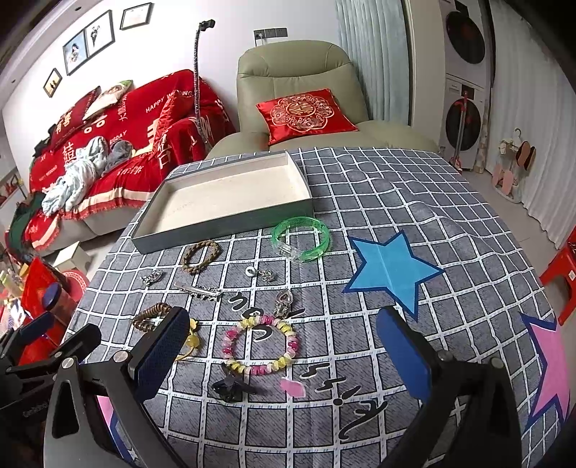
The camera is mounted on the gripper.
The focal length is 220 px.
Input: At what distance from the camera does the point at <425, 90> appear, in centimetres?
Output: 82.3 cm
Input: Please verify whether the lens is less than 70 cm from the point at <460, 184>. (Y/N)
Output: Y
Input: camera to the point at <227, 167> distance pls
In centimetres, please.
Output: 45.2 cm
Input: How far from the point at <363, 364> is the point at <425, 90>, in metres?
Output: 1.406 m
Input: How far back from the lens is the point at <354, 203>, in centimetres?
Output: 33.8 cm
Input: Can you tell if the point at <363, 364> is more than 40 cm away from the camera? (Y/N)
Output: N
